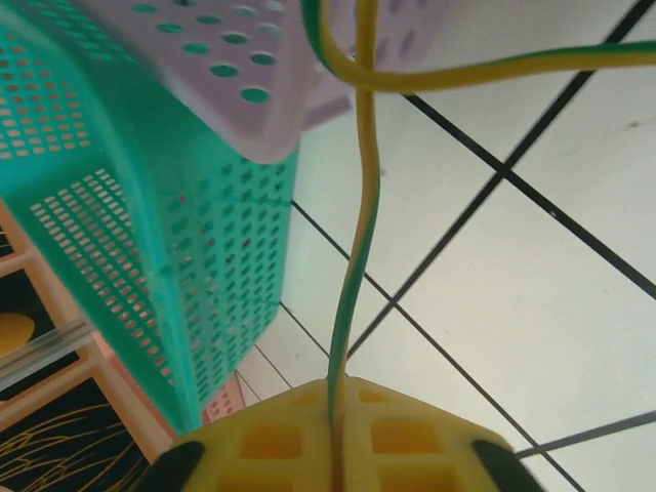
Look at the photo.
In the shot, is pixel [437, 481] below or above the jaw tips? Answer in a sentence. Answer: In the shot, pixel [437, 481] is below the jaw tips.
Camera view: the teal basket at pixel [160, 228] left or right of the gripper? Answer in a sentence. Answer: In this image, the teal basket at pixel [160, 228] sits on the gripper's left.
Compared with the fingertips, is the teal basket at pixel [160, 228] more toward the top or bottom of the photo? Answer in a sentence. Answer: The teal basket at pixel [160, 228] is closer to the top edge than the fingertips.
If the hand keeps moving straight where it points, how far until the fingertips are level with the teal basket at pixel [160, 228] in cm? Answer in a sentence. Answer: The approach-axis offset between the TCP and the teal basket at pixel [160, 228] is 4.7 centimetres.
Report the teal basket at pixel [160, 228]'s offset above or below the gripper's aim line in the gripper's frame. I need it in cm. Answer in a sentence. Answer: The up/down offset of the teal basket at pixel [160, 228] from the tool axis, in the gripper's own frame, is 2.3 centimetres up.
